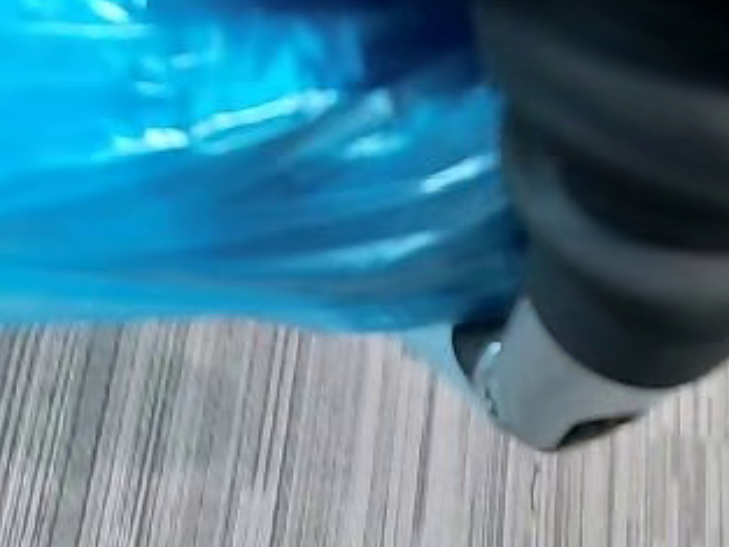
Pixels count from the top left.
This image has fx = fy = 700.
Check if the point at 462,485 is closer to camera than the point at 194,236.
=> no
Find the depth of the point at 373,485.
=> 751 millimetres
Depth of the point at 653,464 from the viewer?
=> 1059 millimetres
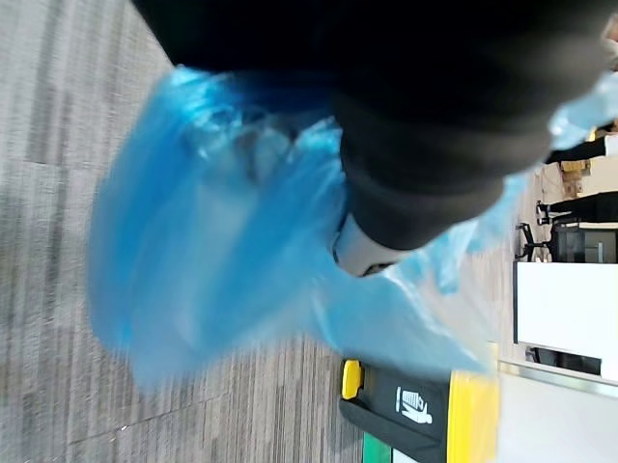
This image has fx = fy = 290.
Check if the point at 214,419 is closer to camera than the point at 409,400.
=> yes
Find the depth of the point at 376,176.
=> 66 millimetres
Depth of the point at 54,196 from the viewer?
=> 483 millimetres
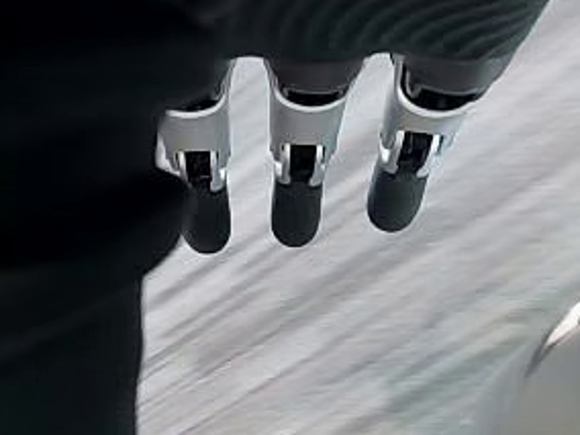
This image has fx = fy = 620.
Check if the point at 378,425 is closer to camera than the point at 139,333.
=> no
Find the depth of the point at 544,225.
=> 564 millimetres
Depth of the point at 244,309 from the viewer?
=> 672 millimetres
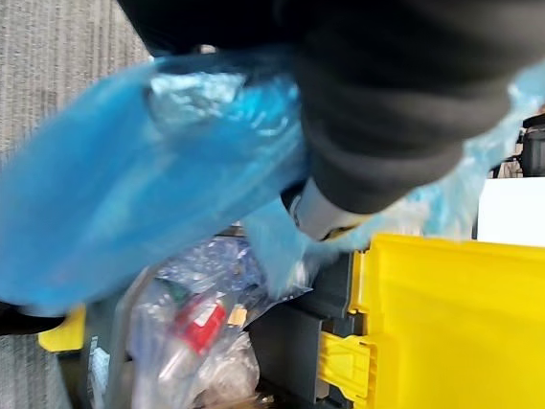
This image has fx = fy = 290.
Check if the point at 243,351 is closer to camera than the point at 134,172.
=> no
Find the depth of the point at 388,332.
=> 369 millimetres
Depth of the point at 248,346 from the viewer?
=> 431 millimetres
